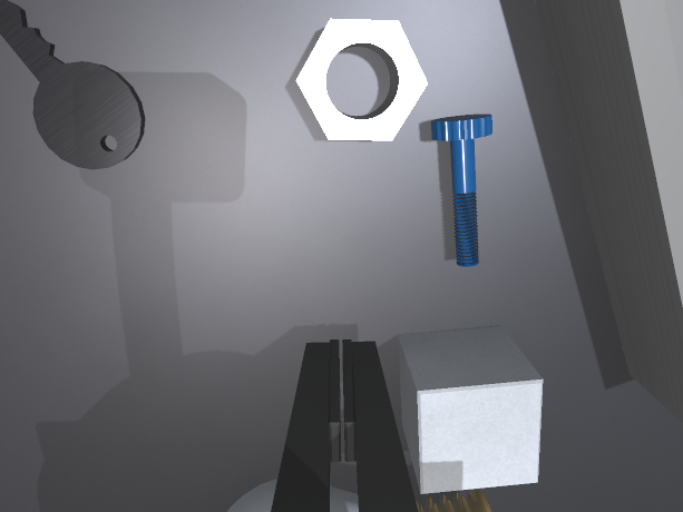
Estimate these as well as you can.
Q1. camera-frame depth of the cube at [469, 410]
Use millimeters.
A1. Close to 127 mm.

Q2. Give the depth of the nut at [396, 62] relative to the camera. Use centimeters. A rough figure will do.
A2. Roughly 12 cm from the viewpoint.

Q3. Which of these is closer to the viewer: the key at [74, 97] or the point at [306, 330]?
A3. The key at [74, 97] sits closer.

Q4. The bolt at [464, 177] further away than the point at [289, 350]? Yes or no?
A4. No

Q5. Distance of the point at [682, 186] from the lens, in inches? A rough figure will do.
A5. I'd estimate 4 in.

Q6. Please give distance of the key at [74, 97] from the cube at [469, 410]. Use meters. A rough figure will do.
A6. 0.12 m

